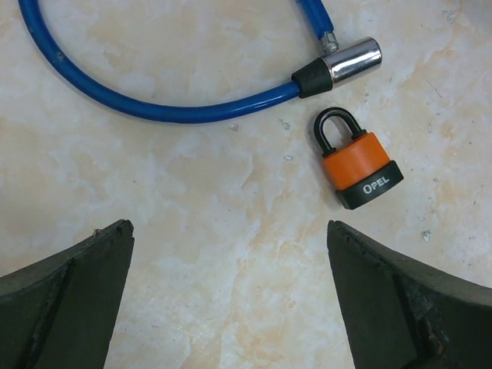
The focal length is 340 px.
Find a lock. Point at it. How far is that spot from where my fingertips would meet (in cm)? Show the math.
Where the fingertips would meet: at (228, 230), depth: about 14.9 cm
Lock: at (364, 174), depth: about 23.7 cm
Forward = object depth - fingertip depth = 23.7 - 14.9 = 8.8 cm
Right of the fingertips: about 9.6 cm
Down from the fingertips: about -2.8 cm
Straight-line distance = sqrt(forward^2 + right^2 + down^2) = sqrt(8.8^2 + 9.6^2 + (-2.8)^2) = 13.3 cm
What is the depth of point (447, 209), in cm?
26.7
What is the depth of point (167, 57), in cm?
24.3
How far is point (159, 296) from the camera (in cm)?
25.4
